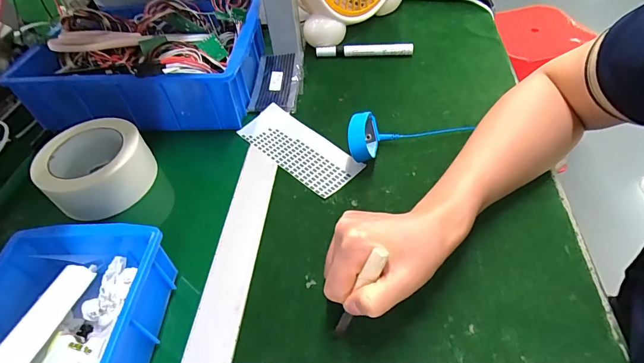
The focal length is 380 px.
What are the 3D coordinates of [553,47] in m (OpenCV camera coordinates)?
(0.667, -0.385, 1.086)

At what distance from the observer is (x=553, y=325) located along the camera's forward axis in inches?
11.65

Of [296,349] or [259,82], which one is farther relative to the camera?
[259,82]

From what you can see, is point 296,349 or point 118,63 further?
point 118,63

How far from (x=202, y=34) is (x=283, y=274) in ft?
1.123

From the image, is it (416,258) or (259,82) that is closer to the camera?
(416,258)

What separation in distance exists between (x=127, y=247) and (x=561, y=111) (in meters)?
0.422

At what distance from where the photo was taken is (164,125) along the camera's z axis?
1.626 feet

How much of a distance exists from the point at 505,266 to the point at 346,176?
17.8 centimetres

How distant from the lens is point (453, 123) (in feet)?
1.488

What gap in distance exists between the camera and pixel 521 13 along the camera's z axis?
1.141m

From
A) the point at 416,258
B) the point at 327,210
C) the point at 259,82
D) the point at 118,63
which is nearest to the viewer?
the point at 416,258

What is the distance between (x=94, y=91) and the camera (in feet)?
1.474

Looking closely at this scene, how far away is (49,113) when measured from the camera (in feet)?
1.577

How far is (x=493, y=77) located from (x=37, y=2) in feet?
2.396

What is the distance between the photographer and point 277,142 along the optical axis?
1.512ft

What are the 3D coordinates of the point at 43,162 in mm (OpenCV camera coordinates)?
(-292, -20, 395)

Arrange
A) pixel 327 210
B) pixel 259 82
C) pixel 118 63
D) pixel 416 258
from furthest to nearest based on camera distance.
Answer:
1. pixel 259 82
2. pixel 118 63
3. pixel 327 210
4. pixel 416 258

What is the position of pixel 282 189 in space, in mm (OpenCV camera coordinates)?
(-43, 9, 413)

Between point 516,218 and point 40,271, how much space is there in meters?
0.438

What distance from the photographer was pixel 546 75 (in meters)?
0.384

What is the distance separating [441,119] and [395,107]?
0.060 metres

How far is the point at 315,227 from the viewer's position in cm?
37.5
